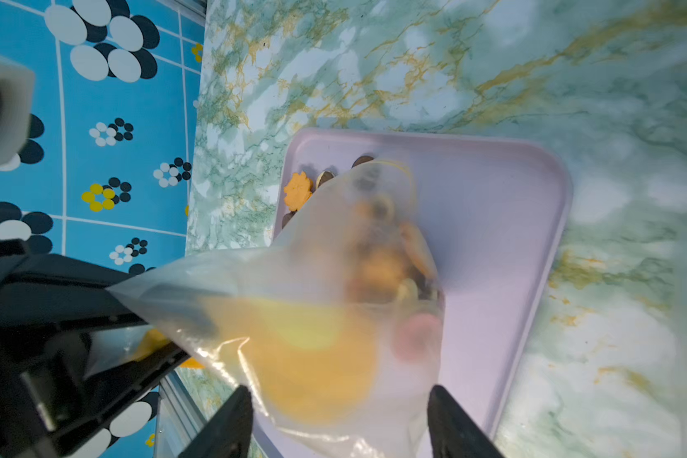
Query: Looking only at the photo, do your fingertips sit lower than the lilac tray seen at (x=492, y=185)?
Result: yes
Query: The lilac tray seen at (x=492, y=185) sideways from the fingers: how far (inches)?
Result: 4.3 in to the right
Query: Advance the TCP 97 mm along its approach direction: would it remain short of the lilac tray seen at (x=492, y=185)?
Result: yes
